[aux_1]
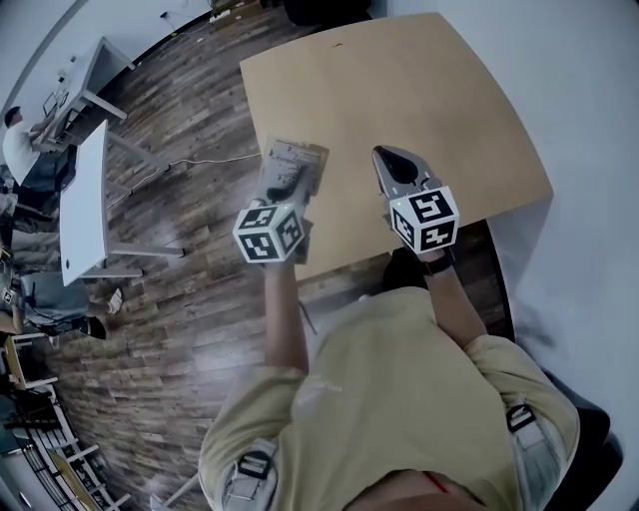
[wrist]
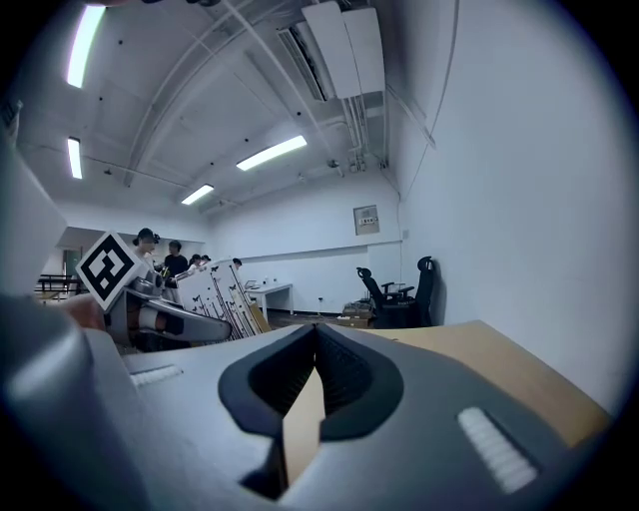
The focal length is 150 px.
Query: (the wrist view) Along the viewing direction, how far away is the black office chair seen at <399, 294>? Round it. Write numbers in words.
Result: One hundred seventy-one centimetres
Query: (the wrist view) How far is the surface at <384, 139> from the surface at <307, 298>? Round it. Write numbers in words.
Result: Three hundred twenty-nine centimetres
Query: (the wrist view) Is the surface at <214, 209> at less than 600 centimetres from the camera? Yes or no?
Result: Yes
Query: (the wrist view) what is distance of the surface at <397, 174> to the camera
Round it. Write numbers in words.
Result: Two hundred thirty-five centimetres
